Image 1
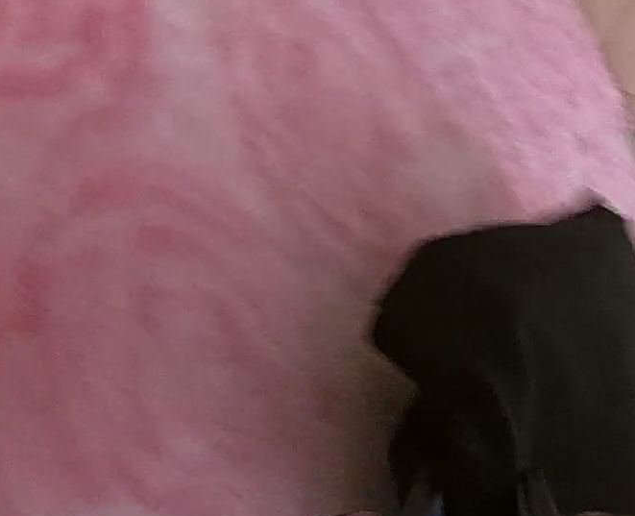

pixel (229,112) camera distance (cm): 21
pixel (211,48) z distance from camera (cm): 21
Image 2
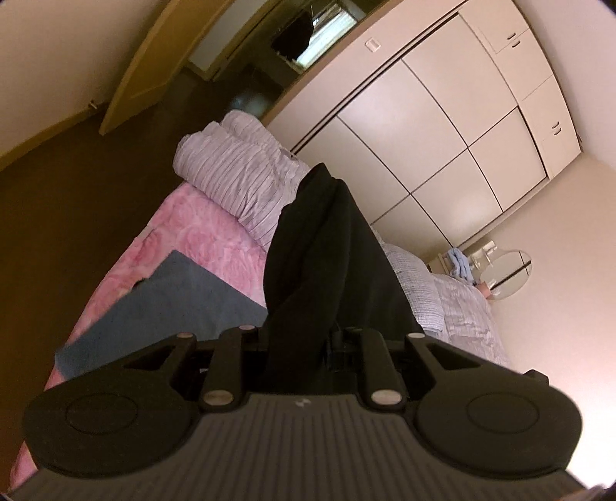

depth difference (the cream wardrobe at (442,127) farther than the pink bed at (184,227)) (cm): 117
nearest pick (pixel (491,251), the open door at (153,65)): open door at (153,65)
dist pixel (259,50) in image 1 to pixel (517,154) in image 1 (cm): 18
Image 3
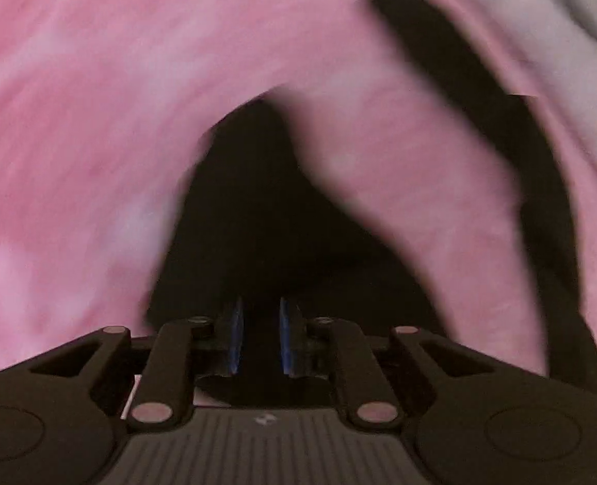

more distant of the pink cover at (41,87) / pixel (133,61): pixel (133,61)
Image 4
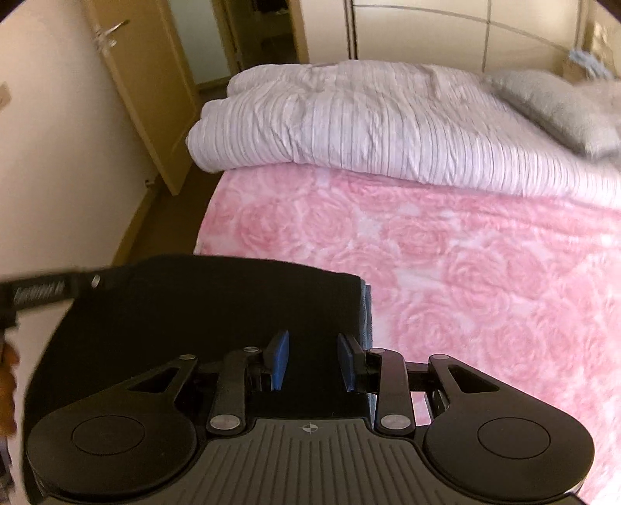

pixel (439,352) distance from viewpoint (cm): 37
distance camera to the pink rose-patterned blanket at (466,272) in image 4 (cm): 44
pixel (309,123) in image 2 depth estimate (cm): 189
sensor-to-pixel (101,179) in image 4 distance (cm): 102
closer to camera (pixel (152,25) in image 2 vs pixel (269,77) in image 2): pixel (152,25) in image 2
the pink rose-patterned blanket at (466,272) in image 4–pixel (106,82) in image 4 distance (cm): 161
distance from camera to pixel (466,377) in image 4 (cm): 8
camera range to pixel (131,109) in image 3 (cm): 19
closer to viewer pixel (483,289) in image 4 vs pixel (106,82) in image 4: pixel (483,289) in image 4
